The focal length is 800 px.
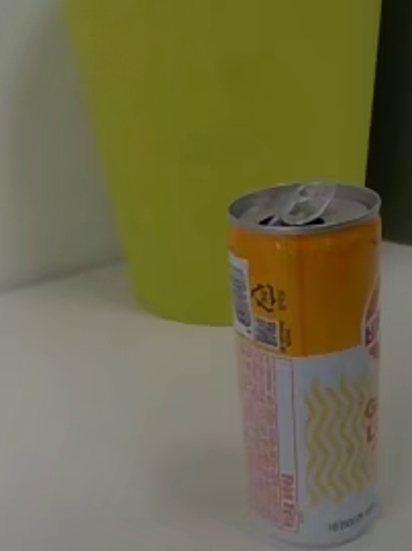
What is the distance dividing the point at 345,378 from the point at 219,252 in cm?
22.1

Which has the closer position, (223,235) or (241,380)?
(241,380)

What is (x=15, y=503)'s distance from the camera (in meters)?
0.357

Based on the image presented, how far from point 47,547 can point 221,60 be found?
267 millimetres

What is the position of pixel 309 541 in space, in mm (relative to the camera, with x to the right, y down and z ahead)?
(41, 105, 306)

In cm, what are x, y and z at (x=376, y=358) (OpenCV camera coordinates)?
(6.2, 3.0, 29.2)

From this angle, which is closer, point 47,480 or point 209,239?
point 47,480

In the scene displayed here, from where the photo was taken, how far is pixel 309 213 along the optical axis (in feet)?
0.931

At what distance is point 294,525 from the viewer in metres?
0.305

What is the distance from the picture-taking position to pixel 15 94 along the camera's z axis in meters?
0.572

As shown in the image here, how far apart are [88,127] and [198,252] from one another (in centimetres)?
16.4

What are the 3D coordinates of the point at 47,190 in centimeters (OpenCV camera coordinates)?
(-11.7, -6.1, 60.4)

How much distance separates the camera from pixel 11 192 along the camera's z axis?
0.592m

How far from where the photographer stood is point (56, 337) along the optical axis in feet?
1.719

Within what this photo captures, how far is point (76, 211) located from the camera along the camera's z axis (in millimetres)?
619

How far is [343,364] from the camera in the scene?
278mm

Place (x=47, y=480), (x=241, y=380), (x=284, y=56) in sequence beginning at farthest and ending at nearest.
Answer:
1. (x=284, y=56)
2. (x=47, y=480)
3. (x=241, y=380)

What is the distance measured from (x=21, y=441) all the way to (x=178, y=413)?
0.084 meters

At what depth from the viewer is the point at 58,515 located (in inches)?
13.60

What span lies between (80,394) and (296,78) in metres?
0.210

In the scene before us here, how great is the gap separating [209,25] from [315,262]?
0.215 meters

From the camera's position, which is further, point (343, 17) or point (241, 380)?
point (343, 17)

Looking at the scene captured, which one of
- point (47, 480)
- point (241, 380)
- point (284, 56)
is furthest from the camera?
point (284, 56)
